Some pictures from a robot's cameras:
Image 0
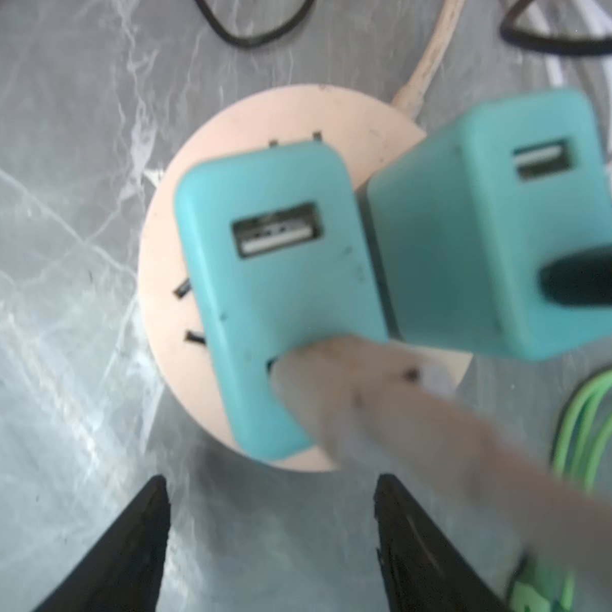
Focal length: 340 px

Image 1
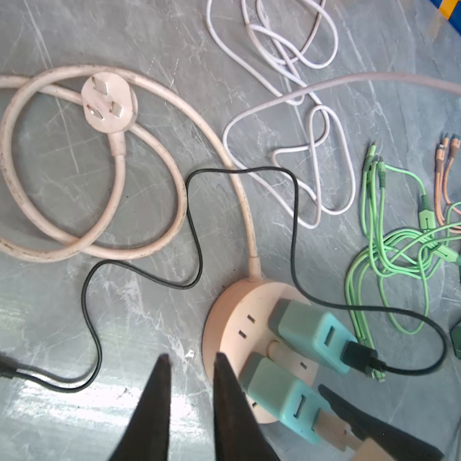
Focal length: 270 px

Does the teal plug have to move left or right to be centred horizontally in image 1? left
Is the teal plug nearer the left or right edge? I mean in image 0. right
